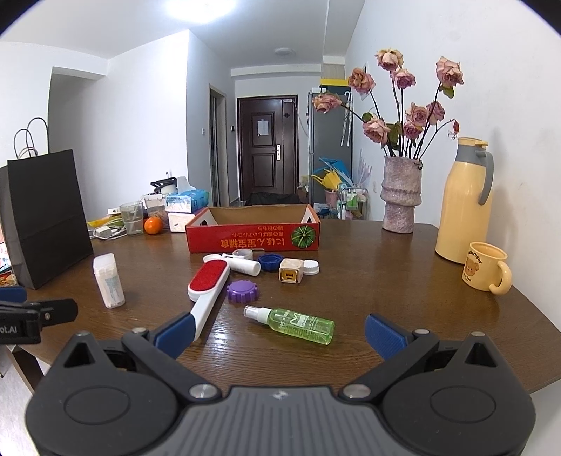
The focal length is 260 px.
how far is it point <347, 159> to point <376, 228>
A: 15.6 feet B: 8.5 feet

B

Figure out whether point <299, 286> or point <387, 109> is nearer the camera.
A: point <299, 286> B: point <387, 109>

A

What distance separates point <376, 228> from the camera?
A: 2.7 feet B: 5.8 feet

A

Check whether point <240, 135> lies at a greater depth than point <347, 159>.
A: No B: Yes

B

